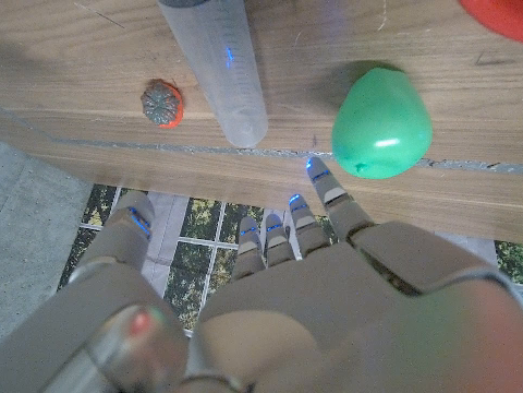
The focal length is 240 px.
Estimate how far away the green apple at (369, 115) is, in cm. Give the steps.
Real size ≈ 7.2 cm
Edges: (351, 85), (404, 171)
Size in pixels = √((404 - 351)² + (171 - 85)²) = 101 px
Distance from the camera = focal length × real size / size in pixels = 240 × 7.2 / 101 = 17.1 cm
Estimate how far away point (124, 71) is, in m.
0.260
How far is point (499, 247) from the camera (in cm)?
46.5
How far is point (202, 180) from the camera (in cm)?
53.0
